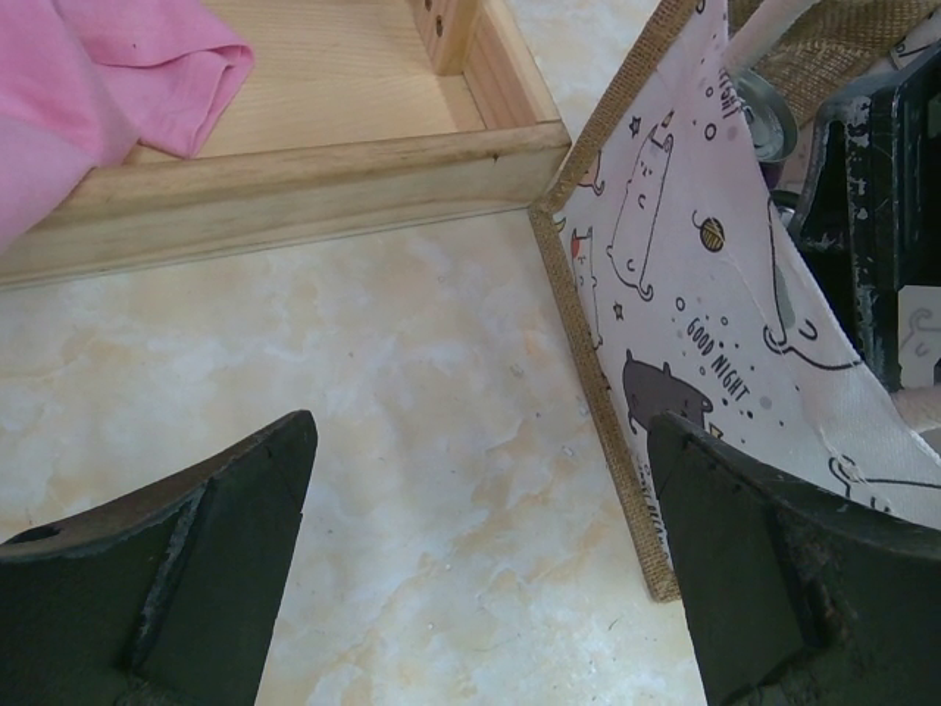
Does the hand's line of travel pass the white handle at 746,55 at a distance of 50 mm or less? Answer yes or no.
no
